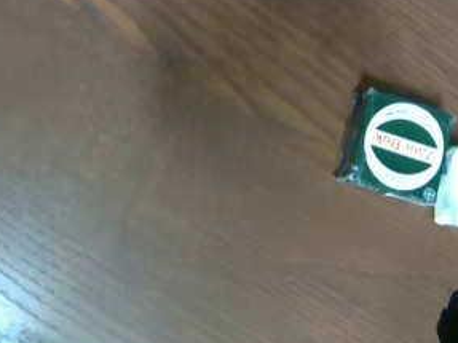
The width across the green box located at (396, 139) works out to 64 mm.
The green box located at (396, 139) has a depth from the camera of 330 mm.
